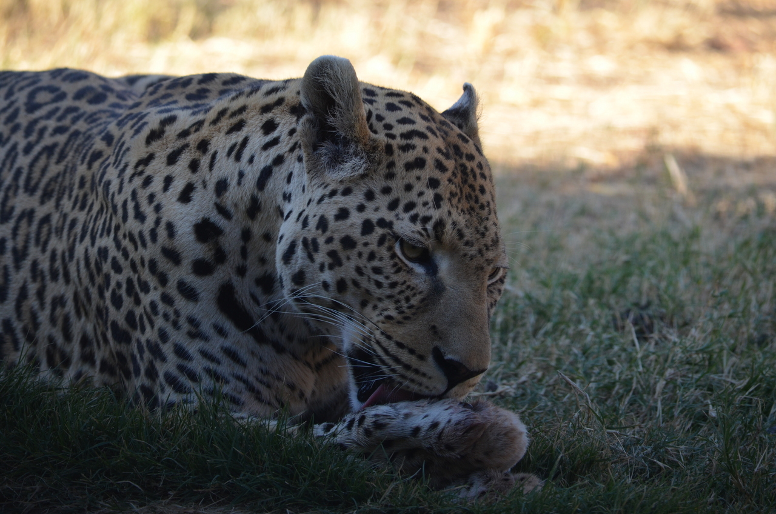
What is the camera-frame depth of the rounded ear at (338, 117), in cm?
543.0
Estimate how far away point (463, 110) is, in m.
5.513
